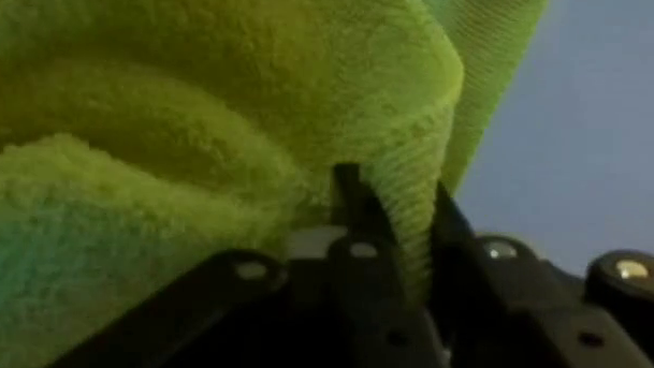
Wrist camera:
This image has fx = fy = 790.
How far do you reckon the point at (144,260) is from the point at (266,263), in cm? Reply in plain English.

Straight-line distance, the point at (144,260) to the point at (266,263): 3.0 cm.

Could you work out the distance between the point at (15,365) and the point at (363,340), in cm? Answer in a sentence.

The direct distance between the point at (15,365) and the point at (363,340) works out to 7.0 cm.

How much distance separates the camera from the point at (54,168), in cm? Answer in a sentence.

The camera depth at the point at (54,168) is 13.5 cm.

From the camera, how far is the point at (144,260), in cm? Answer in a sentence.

The distance from the camera to the point at (144,260) is 14.3 cm.

